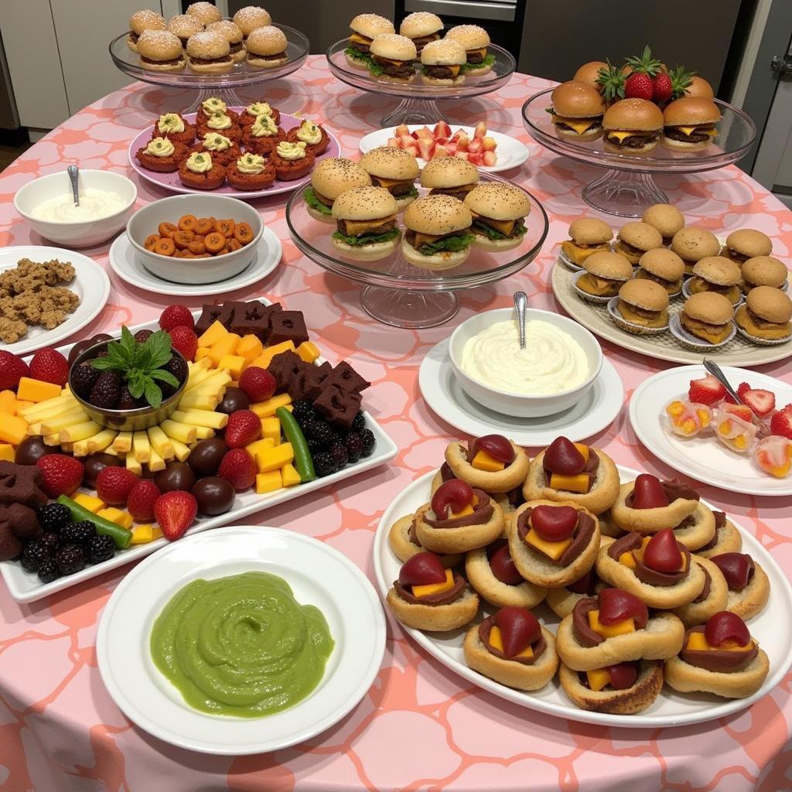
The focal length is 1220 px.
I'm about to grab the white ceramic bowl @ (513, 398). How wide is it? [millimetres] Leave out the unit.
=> 159
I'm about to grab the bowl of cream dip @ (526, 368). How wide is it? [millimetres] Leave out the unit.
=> 167
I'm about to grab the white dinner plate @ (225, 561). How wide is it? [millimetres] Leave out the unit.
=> 256
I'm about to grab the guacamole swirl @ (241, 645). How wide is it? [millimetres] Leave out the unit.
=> 158
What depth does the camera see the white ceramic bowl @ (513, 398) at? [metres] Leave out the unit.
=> 1.284
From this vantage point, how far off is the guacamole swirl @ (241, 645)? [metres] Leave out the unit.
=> 1.068
